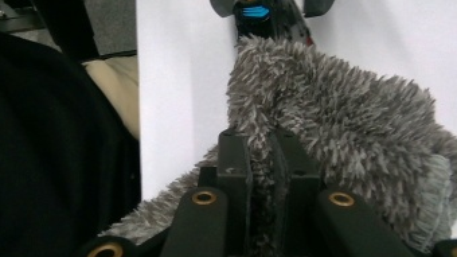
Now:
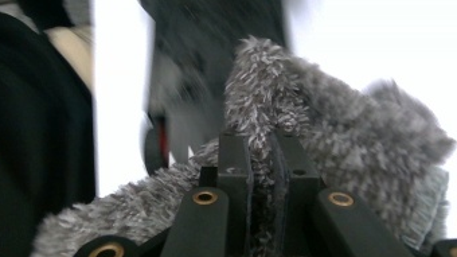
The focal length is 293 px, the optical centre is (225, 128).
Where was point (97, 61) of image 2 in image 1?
[143, 94]
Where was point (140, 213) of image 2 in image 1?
hidden
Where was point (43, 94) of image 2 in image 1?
[82, 120]
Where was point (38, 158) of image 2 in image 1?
[77, 177]
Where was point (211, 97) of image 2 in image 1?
hidden
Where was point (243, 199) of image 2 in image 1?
on the gripper
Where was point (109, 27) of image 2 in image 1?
[153, 66]
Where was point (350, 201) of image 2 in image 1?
on the gripper
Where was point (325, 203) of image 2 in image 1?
on the gripper
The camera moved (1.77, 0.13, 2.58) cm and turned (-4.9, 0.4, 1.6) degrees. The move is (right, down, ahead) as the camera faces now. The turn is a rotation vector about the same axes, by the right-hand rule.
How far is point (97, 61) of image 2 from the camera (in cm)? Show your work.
Match in image 1: (143, 94)
Lens distortion: small
Without the rotation = (143, 94) rotated by (4.9, -0.4, -1.6) degrees = (138, 71)
Disparity in x = 138 - 97 = 41 px
Pixels from centre = 138 - 225 = -87 px
Depth = (focal length · move right - pixels from centre · move ahead) / disparity = (293 · 1.77 - (-87) · 2.58) / 41 = (518.61 - (-224.46)) / 41 = 743.07 / 41 = 18.1 cm
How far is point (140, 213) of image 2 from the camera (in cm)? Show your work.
Match in image 1: hidden, so can't triangulate
Depth ≈ 9.4 cm
